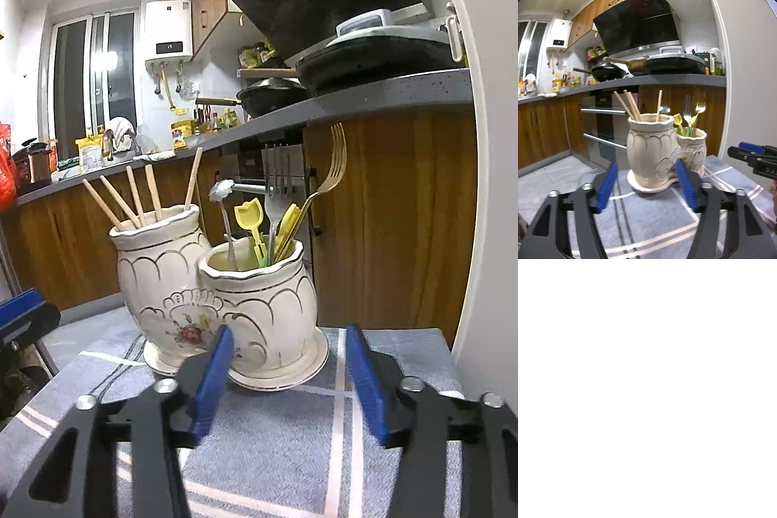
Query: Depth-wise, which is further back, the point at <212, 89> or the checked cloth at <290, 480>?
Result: Probably the point at <212, 89>.
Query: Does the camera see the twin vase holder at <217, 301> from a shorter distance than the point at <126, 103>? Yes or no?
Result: Yes.
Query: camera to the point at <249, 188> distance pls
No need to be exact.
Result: Around 77cm.
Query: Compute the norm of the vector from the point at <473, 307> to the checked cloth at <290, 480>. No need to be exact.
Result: Roughly 23cm.
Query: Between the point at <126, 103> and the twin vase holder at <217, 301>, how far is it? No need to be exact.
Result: Straight line: 223cm.
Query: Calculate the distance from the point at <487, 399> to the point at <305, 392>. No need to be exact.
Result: Roughly 18cm.
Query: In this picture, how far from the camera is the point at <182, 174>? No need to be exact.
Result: I'd estimate 149cm.
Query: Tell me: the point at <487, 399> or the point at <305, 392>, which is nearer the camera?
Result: The point at <487, 399>, it seems.
